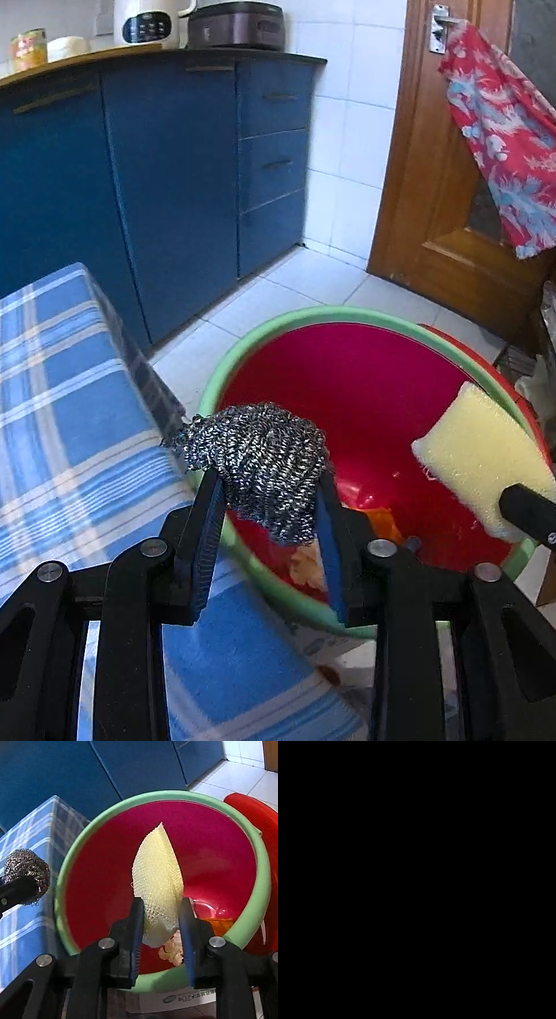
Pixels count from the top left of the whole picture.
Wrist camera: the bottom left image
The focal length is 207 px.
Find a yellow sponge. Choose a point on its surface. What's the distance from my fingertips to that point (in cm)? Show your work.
Where the fingertips would meet: at (162, 907), depth ≈ 12.9 cm
Yellow sponge: at (158, 876), depth ≈ 12.7 cm
Forward = object depth - fingertip depth = 12.7 - 12.9 = -0.2 cm
Right of the fingertips ≈ -0.2 cm
Down from the fingertips ≈ -2.0 cm
Total distance = √(forward² + right² + down²) = √((-0.2)² + (-0.2)² + (-2.0)²) = 2.0 cm
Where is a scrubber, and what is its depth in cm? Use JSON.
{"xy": [27, 870], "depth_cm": 15.0}
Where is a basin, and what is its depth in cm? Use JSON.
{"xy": [262, 876], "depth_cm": 15.2}
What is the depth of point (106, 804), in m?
0.859
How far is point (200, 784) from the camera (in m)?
1.175
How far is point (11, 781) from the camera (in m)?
0.551
